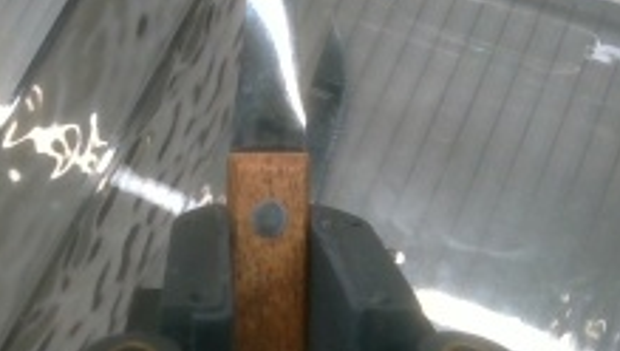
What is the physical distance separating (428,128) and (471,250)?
0.05 meters

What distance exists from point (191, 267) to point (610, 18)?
222 millimetres

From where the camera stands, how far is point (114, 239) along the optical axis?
17.2 cm

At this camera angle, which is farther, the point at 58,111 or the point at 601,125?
the point at 601,125

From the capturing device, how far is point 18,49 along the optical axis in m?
0.25

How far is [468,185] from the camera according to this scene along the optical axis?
228 millimetres

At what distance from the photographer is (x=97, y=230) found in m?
0.16

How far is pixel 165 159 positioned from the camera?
7.31 inches

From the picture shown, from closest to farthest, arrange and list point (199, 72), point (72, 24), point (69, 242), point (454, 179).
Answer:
point (69, 242)
point (72, 24)
point (199, 72)
point (454, 179)

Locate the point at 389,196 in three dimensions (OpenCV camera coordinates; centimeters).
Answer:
(2.7, 0.8, 22.6)

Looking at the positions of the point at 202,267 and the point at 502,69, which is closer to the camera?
the point at 202,267

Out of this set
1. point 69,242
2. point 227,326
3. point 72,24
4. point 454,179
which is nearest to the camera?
point 227,326

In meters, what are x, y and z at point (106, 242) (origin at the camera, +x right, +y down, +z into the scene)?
(-0.058, 0.019, 0.166)

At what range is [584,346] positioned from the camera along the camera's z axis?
8.26 inches

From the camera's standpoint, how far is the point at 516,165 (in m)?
0.23

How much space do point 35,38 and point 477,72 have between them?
178 millimetres

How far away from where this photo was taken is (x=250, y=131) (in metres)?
0.09

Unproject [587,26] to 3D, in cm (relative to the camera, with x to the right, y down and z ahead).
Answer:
(10.1, -5.4, 25.0)

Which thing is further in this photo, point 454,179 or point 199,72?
point 454,179

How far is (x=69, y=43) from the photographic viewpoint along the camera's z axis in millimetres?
170

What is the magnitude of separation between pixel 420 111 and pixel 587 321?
90 millimetres

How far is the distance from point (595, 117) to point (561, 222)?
0.137 feet

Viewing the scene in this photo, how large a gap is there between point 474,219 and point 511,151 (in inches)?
1.14
